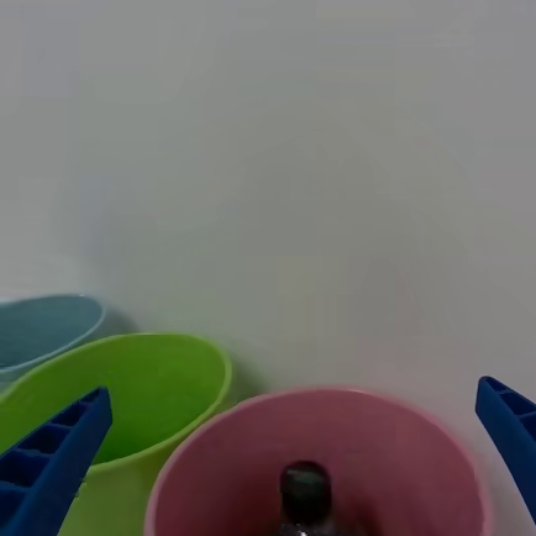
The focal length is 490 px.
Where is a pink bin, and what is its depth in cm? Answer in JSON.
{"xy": [425, 515], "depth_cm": 28.4}
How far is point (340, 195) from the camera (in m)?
0.30
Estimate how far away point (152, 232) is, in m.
0.44
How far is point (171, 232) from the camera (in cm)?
41.9
